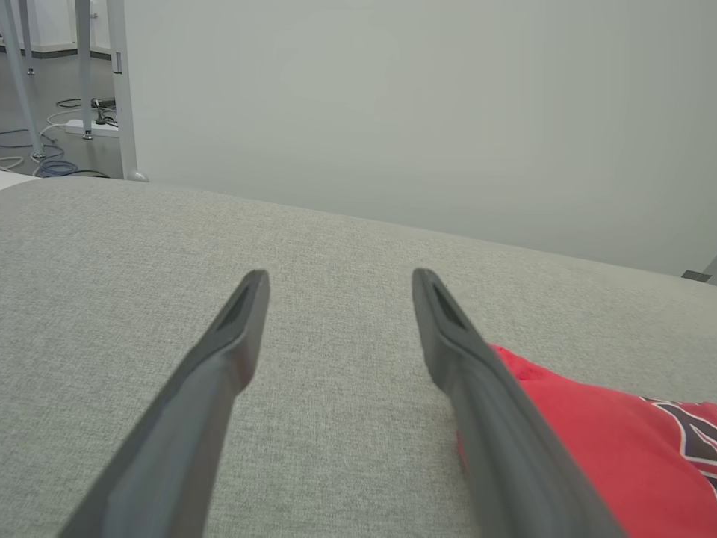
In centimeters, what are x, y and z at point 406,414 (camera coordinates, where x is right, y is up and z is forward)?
(3.0, -9.2, 23.7)

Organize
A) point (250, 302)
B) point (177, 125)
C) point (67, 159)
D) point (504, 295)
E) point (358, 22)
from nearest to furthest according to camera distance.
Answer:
1. point (250, 302)
2. point (504, 295)
3. point (358, 22)
4. point (177, 125)
5. point (67, 159)

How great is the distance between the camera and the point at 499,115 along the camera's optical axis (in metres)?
0.62

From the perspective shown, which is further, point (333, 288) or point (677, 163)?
point (677, 163)

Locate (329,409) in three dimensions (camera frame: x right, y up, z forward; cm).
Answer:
(-1.8, -8.6, 22.6)

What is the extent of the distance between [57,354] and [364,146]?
0.55 m

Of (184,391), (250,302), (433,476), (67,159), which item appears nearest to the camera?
(184,391)

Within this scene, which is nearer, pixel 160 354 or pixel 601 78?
pixel 160 354

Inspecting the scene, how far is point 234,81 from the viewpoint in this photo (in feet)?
1.92

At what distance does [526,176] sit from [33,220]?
0.72 metres

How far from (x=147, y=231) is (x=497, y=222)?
620 mm

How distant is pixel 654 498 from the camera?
7.72 inches

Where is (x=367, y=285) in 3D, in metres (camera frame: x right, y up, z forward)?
(0.008, -0.014, 0.335)

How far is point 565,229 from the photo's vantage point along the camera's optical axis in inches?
29.07

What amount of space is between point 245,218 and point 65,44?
3.08 meters

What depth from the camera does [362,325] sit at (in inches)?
11.45

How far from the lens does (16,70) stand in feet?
3.32

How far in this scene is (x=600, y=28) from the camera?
21.31 inches

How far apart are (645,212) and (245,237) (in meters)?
0.75

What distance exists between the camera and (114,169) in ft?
3.88

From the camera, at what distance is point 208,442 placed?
0.06 meters

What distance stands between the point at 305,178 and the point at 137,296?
47.2cm

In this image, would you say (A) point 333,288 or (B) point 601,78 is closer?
(A) point 333,288
